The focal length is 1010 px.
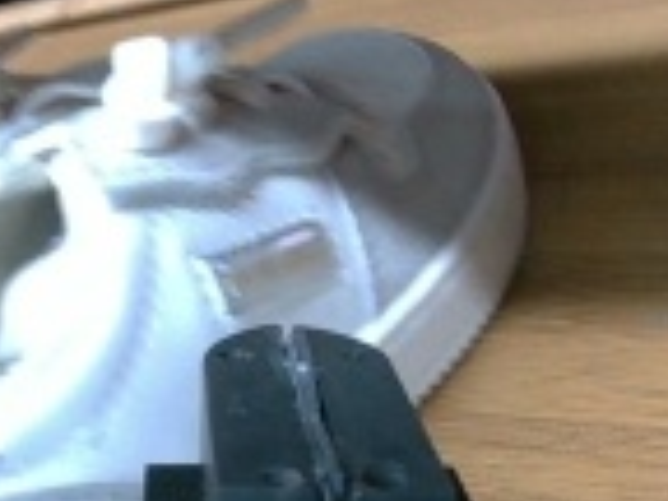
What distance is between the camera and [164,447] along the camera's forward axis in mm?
101

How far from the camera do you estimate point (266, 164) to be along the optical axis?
141mm

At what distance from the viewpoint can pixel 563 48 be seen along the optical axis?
0.786 ft

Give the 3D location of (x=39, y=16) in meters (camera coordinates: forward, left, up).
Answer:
(0.379, 0.112, 0.088)

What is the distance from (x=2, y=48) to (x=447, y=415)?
0.906ft

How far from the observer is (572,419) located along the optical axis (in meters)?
0.16

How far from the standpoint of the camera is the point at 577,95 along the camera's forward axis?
0.22m

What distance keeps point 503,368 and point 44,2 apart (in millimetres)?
282

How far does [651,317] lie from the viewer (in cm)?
17.0

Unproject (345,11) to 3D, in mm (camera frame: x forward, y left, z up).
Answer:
(297, -2, 67)

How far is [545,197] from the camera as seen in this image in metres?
0.20

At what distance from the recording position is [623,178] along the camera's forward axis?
0.20m

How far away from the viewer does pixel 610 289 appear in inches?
7.02

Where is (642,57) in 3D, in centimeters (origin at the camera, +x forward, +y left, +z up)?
(22.7, -6.3, 4.0)
